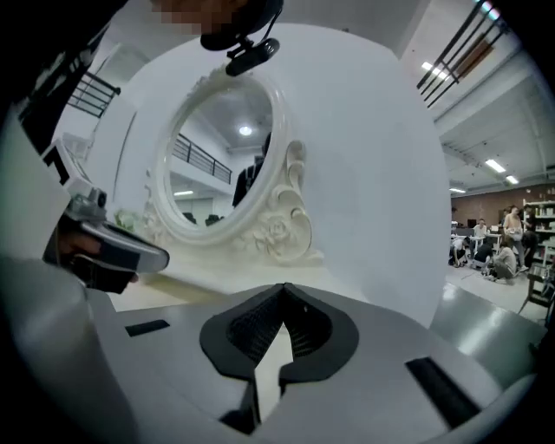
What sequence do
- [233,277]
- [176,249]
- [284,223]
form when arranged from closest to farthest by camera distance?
[233,277]
[284,223]
[176,249]

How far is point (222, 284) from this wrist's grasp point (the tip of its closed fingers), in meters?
0.160

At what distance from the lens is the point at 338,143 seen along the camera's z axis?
0.309 metres

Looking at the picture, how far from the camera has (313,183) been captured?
1.036ft

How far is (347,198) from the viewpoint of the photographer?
1.018 feet

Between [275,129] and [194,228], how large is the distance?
1.185 feet

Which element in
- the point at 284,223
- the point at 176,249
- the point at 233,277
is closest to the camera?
the point at 233,277

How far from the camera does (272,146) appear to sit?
0.311m

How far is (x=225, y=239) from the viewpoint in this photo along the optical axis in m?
0.327

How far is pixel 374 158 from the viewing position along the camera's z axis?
30.2 centimetres

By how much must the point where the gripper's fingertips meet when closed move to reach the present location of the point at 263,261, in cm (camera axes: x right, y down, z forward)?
(-3.7, 5.0, 21.3)

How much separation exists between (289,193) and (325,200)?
93 millimetres

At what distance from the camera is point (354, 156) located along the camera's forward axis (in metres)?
0.306

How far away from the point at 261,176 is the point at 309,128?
192 millimetres

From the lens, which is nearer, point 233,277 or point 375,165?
point 233,277

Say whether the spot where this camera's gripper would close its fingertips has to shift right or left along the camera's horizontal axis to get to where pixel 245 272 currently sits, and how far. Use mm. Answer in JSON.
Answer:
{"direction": "left", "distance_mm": 71}

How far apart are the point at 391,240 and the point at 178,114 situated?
0.883m

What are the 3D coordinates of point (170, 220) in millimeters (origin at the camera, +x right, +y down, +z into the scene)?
(-367, 1, 361)

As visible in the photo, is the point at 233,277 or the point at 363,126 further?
the point at 363,126

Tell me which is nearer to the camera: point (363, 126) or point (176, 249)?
point (363, 126)

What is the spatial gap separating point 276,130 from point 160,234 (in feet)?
1.657

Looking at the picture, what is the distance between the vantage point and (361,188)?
0.307m

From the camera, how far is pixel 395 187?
29.7cm

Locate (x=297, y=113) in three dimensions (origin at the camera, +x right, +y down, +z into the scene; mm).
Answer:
(49, -311, 316)

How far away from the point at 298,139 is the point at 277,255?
12.11 inches

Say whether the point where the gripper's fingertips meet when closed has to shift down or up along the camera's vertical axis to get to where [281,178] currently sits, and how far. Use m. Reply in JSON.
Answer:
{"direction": "up", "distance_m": 0.156}

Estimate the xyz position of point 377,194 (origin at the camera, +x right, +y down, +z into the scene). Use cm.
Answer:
(26.0, -7.0, 30.3)
